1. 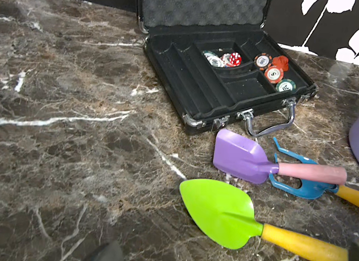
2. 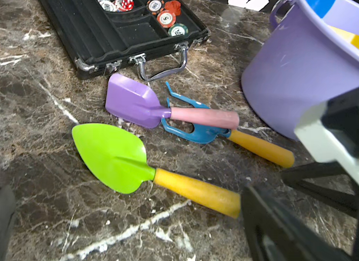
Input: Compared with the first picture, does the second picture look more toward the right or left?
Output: right
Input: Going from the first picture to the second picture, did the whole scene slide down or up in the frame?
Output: up
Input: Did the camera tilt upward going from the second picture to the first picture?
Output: yes
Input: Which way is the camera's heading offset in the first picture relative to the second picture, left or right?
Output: left
